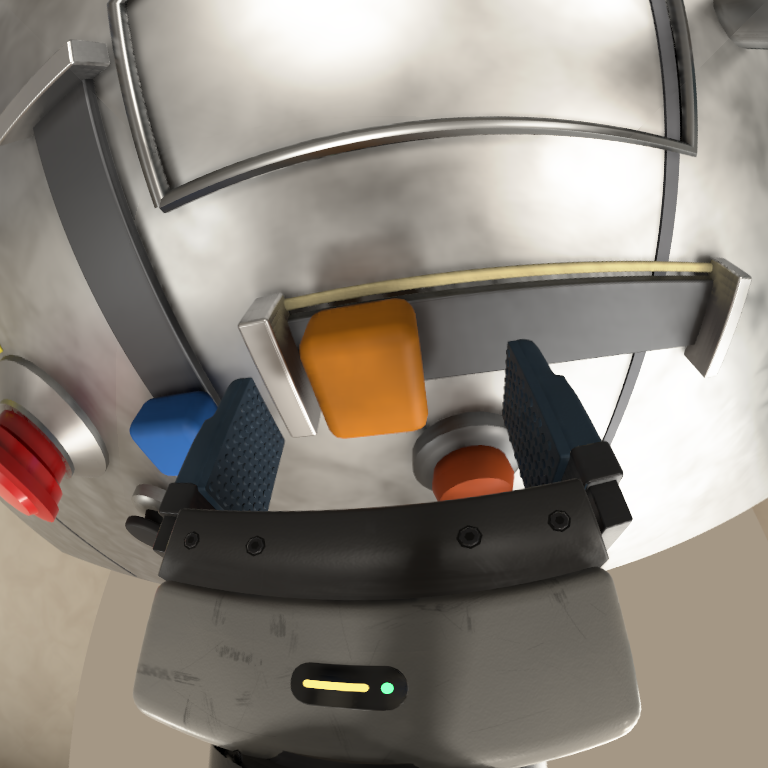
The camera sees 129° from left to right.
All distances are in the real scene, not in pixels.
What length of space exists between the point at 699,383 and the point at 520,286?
8.03 inches

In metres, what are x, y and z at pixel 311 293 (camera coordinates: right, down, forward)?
(-0.035, -0.044, 0.161)

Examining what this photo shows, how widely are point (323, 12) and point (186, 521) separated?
18.1 cm

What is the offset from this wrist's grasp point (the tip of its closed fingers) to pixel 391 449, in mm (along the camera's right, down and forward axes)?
(6, 41, 104)

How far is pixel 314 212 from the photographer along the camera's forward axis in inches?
5.30

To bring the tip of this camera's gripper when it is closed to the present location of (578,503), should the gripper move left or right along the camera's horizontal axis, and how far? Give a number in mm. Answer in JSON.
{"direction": "right", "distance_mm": 39}

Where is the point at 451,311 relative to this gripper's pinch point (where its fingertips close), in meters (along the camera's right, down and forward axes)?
(0.033, -0.040, 0.026)

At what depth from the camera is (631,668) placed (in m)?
0.030

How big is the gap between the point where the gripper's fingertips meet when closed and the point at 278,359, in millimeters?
55

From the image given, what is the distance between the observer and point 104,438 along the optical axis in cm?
24.2

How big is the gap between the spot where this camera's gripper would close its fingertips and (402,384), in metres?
0.014

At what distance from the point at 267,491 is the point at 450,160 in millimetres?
153

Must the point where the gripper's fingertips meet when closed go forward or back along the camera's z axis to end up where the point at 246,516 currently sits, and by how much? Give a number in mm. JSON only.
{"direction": "back", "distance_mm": 63}

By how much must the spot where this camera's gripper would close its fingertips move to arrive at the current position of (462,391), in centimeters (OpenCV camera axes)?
(4.8, -0.1, 6.9)

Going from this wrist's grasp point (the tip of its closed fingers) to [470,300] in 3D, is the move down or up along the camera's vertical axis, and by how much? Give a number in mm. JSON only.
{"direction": "up", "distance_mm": 44}

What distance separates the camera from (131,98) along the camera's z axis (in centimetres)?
8.2

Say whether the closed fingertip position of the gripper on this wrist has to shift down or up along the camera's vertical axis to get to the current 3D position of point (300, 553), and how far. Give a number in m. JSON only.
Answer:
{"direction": "down", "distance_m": 0.028}

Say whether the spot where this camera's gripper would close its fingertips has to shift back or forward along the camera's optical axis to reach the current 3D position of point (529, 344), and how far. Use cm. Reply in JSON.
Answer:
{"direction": "back", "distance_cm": 2.2}

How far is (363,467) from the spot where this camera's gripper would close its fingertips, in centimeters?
13.2

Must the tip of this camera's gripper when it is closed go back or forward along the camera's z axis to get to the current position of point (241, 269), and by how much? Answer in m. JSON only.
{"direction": "forward", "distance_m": 0.020}
